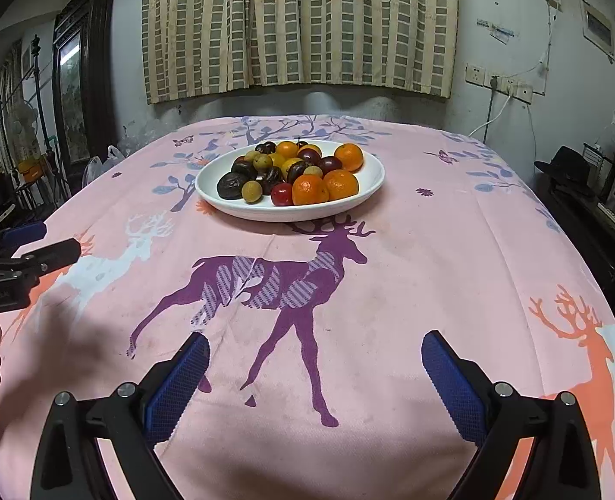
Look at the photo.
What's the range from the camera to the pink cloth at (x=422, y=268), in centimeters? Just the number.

22.8

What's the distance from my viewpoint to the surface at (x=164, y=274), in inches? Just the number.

9.2

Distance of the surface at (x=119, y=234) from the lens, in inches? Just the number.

11.5

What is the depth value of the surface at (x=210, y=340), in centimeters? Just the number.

17.9

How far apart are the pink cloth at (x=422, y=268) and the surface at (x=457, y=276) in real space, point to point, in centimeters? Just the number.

3.5

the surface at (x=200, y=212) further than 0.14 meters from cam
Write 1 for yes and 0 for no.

1

